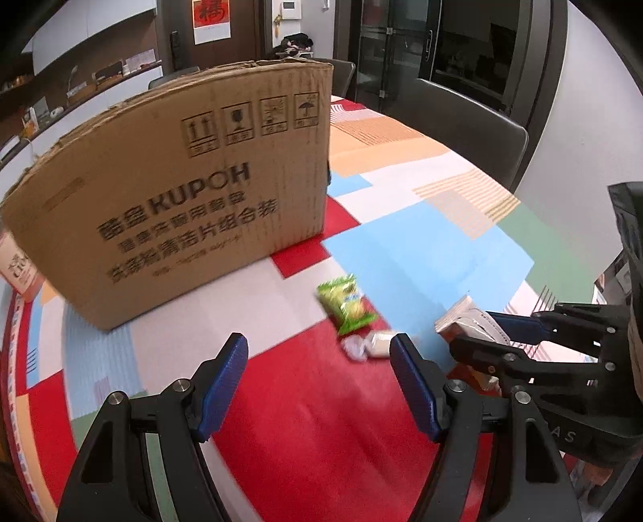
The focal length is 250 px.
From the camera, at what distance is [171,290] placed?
172 millimetres

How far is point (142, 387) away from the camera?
0.136 meters

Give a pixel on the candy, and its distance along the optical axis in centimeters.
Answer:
(372,345), 15.8 centimeters

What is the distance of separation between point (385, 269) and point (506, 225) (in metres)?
0.213

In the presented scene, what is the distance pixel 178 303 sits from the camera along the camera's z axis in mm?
181

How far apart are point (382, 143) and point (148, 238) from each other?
37.7 centimetres

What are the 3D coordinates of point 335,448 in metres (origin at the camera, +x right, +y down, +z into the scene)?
(0.010, 0.108, 0.125)

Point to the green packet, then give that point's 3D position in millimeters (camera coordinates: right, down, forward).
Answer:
(348, 303), at (20, 21, 171)

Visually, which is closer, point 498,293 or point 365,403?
point 365,403

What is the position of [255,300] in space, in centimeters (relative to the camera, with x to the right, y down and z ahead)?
(-4.9, 2.1, 18.6)

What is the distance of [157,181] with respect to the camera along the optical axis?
10.8 cm

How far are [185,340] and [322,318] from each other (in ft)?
0.350

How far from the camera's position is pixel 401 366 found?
0.098 meters

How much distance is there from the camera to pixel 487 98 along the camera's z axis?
5.835 feet

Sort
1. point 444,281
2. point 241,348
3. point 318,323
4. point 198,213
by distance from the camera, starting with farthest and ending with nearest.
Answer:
point 444,281 > point 318,323 > point 198,213 > point 241,348

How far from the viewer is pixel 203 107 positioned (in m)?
0.093

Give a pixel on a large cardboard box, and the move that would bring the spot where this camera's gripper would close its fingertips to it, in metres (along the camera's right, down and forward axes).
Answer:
(173, 201), offset (-0.085, -0.077, -0.008)

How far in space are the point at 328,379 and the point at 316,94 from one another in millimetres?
180

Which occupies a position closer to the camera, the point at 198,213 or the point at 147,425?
the point at 147,425

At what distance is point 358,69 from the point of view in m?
1.390

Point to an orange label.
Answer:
(18,265)
